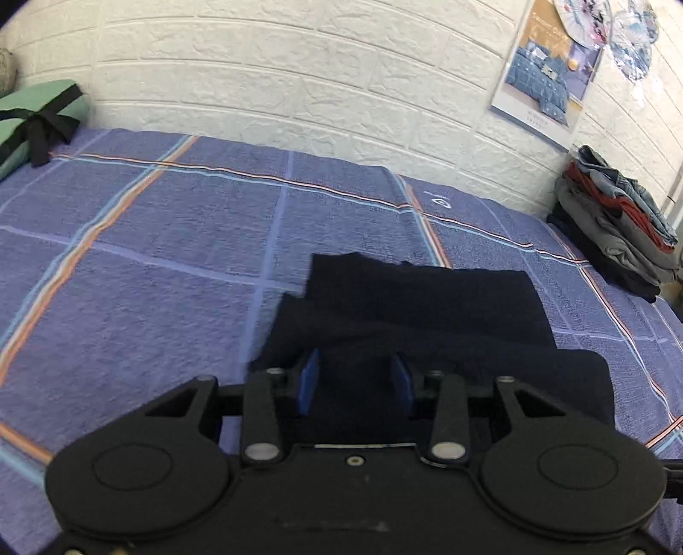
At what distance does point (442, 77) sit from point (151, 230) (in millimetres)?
465

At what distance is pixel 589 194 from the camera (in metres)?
0.469

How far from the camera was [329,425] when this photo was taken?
0.442 feet

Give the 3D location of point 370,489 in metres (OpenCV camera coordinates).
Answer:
(0.005, 0.039, 0.049)

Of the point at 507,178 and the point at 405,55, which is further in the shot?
the point at 507,178

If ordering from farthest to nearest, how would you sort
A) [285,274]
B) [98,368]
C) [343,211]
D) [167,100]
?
[167,100] → [343,211] → [285,274] → [98,368]

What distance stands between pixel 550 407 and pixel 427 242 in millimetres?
248

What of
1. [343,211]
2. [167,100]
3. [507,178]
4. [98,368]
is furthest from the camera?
[507,178]

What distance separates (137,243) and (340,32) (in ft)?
1.321

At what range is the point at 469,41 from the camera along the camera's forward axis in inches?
14.89

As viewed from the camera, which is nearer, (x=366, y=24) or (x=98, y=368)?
(x=98, y=368)

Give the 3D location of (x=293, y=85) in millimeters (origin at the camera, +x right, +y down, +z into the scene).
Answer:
(-79, -292, 414)

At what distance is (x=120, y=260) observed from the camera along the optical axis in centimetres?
18.0

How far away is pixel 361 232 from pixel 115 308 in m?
0.214

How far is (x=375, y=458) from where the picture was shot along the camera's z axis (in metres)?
0.058

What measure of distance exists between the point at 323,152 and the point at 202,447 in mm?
492

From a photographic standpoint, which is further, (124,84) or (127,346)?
(124,84)

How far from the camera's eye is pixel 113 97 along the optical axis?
361 mm

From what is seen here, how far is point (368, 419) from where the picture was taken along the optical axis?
0.458 ft

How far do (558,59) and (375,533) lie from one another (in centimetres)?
70.3

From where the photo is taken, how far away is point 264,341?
0.565 feet

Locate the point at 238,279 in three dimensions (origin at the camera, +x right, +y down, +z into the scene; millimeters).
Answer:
(-70, 0, 202)

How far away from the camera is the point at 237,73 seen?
0.388m
